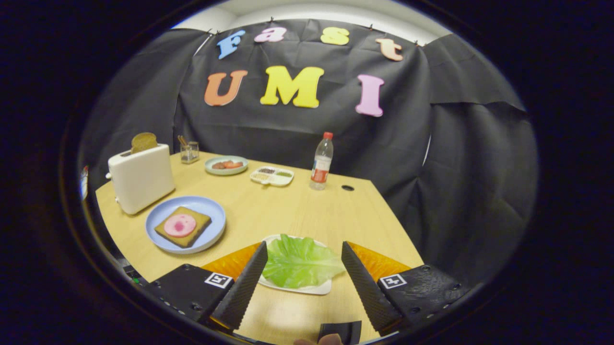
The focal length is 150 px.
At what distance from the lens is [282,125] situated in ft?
2.781

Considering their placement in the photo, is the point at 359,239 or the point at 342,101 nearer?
the point at 359,239

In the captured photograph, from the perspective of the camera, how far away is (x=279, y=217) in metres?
0.366

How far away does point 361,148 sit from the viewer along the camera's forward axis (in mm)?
868

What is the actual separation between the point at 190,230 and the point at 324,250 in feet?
0.859

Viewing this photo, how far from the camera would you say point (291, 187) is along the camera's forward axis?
568mm

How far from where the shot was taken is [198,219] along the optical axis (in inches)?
9.73

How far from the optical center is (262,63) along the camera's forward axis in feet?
2.318

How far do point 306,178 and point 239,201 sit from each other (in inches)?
13.45

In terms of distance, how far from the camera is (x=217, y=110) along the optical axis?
0.811 metres

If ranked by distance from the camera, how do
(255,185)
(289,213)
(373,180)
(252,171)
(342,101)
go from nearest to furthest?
(289,213) → (255,185) → (252,171) → (342,101) → (373,180)

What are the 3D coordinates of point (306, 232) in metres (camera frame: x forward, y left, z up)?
(0.322, 0.012, -0.146)

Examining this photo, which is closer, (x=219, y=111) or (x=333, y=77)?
(x=333, y=77)

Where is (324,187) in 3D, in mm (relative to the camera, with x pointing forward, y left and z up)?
(590, -48, -53)

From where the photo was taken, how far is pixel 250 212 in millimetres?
366

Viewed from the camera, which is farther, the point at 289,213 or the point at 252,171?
the point at 252,171

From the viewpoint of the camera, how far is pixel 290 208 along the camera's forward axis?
1.384 feet

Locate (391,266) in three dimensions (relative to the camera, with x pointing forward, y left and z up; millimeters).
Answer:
(81, -58, -76)

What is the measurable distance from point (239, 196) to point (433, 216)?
0.910 meters

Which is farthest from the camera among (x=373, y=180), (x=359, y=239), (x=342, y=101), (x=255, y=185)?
(x=373, y=180)

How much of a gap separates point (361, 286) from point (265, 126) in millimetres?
937

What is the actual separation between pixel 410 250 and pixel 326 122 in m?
0.798

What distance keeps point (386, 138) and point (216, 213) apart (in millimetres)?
922
